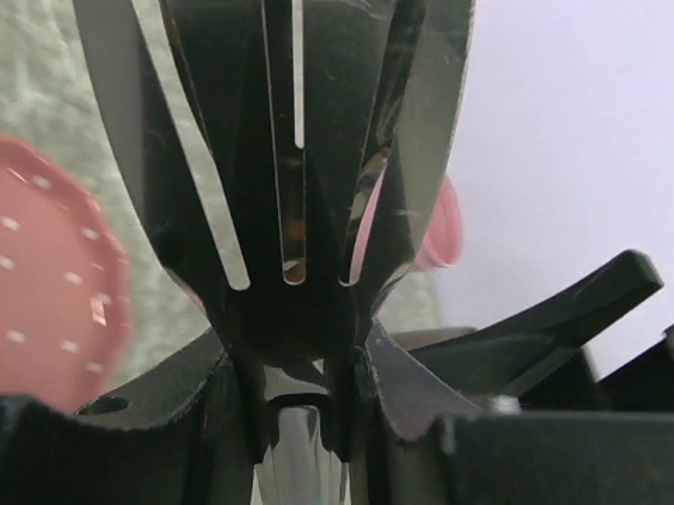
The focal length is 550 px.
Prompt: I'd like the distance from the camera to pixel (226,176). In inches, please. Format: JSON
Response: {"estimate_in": 3.1}

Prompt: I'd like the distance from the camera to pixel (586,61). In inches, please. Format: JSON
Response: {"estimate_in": 29.3}

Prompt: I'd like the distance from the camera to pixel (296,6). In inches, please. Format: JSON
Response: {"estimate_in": 2.7}

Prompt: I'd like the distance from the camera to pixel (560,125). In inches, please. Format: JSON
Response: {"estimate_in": 30.4}

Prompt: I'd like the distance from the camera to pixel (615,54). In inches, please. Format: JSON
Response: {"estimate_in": 28.5}

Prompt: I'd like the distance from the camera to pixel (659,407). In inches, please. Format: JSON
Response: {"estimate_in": 9.3}

